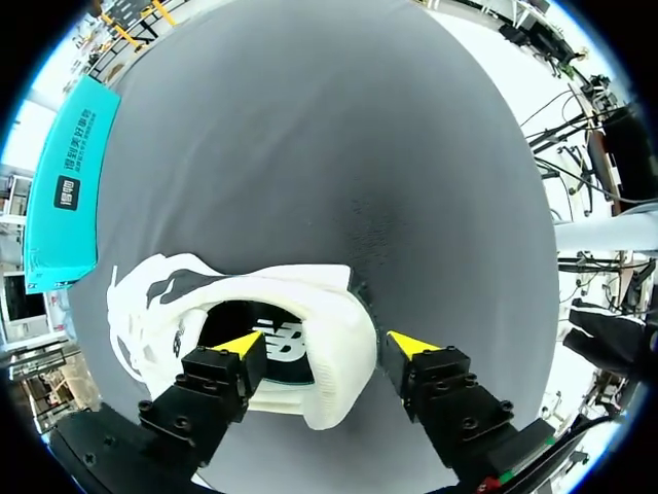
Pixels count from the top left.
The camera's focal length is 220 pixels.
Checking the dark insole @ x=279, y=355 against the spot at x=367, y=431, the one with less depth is the dark insole @ x=279, y=355.
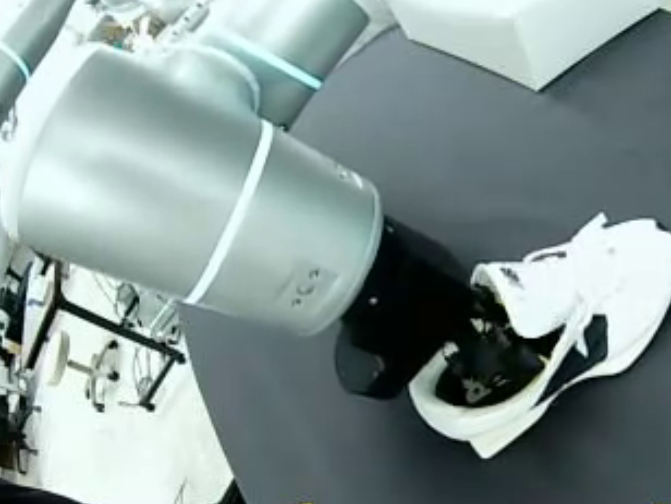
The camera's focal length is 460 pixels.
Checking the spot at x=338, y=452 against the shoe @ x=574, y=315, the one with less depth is the shoe @ x=574, y=315.
